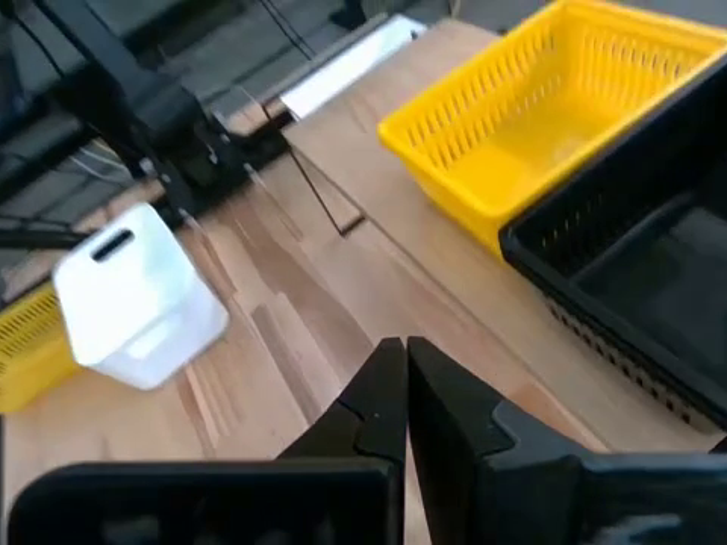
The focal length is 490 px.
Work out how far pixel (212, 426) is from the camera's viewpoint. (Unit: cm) 46.8 cm.
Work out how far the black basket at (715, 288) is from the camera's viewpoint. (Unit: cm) 21.3 cm.
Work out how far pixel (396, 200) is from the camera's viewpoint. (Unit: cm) 35.1 cm.
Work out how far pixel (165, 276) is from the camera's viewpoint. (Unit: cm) 61.4 cm.
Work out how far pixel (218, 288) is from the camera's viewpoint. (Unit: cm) 58.5 cm.
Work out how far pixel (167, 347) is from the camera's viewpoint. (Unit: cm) 49.2 cm.
